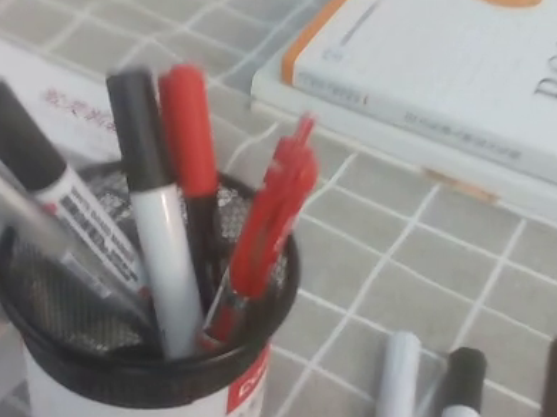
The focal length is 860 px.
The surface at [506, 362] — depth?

37.4 cm.

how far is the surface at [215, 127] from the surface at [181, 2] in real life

13.6 cm.

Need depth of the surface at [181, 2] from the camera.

57.0 cm.

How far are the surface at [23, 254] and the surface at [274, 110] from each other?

24.5 cm.

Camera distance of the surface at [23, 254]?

26.4 cm.

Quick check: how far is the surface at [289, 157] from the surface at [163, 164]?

4.4 cm.

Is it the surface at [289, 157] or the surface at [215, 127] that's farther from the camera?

The surface at [215, 127].

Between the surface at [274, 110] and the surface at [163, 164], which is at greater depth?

The surface at [274, 110].

